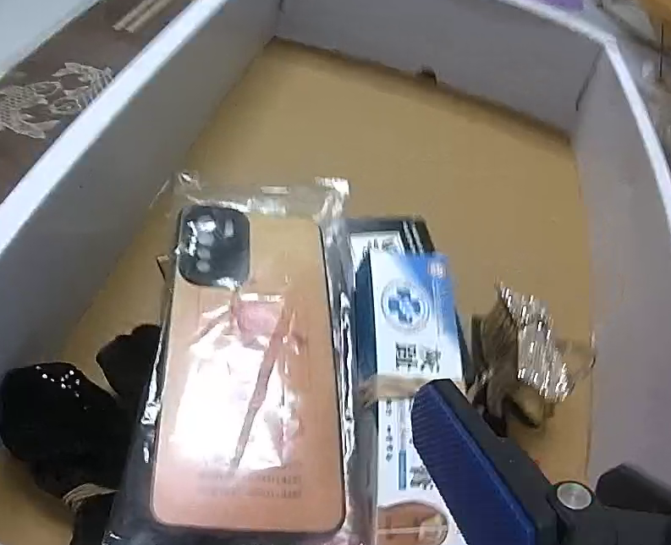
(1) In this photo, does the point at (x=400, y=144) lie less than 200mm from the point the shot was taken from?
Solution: no
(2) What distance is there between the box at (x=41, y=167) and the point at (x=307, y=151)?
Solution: approx. 194mm
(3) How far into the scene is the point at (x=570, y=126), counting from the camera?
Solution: approx. 429mm
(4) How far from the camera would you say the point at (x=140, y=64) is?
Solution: approx. 239mm
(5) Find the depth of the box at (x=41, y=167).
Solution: approx. 187mm
